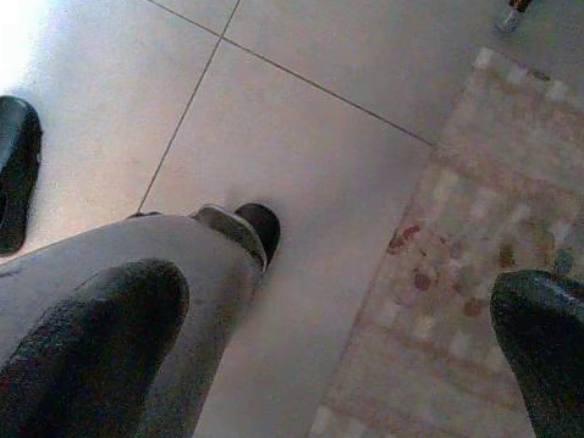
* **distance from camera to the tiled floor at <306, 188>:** 0.61 m
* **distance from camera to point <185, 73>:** 0.59 m
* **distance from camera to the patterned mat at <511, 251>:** 0.61 m
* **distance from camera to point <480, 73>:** 0.60 m
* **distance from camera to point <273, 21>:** 0.59 m
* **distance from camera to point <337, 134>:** 0.60 m
